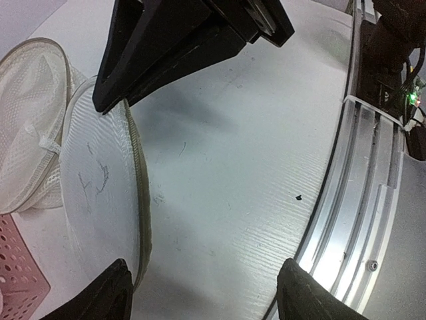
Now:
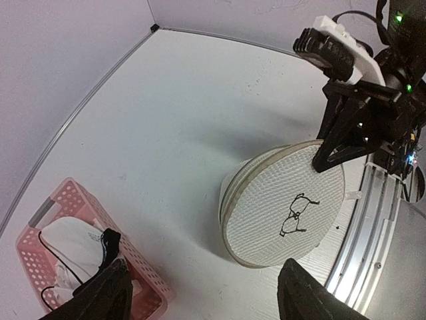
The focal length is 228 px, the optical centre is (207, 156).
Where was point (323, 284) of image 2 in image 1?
[272, 296]
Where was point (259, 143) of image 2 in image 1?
hidden
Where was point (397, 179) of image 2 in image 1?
[395, 123]
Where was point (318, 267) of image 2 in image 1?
[264, 267]
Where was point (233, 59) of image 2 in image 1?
out of view
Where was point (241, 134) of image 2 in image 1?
hidden
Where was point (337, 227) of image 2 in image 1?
[299, 197]
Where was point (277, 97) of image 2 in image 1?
hidden
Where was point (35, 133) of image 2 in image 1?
out of view
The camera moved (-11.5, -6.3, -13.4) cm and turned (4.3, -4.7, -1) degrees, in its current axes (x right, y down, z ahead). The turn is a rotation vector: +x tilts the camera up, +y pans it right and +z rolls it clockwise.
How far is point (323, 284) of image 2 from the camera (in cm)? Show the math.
In image 1: (272, 296)
Lens distortion: too large to triangulate
Estimated depth ~ 29.5 cm
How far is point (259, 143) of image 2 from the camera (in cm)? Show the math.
In image 1: hidden, so can't triangulate
Estimated depth ~ 43.1 cm
